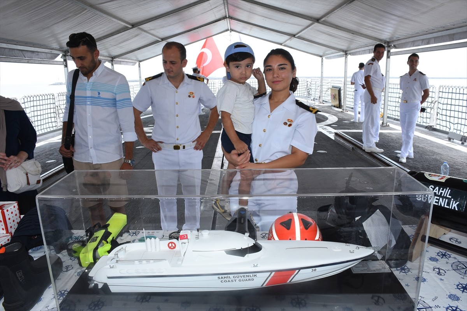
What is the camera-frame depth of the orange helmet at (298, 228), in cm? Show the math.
Edge pixels: (268, 233), (321, 234)
True span parallel to the image plane ~ 24.6 cm
Span in the image = sqrt((321 - 268)**2 + (234 - 233)**2) = 53 px
Focal length ~ 300 px
Depth = focal length * true span / span in the image = 300 * 24.6 / 53 = 139.2 cm
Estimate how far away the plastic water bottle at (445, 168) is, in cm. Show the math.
Edge pixels: (445, 161), (444, 175)
True span parallel to the image plane ~ 21.4 cm
Span in the image = sqrt((445 - 444)**2 + (175 - 161)**2) = 14 px
Depth = focal length * true span / span in the image = 300 * 21.4 / 14 = 458.6 cm
